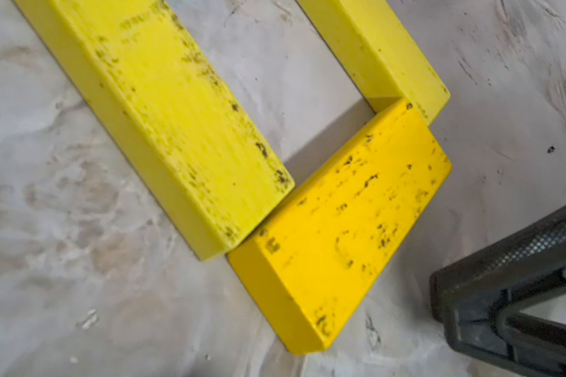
How wide does the bottom yellow block at x=311, y=259 measure? Roughly is fine. Spell it out. Three centimetres
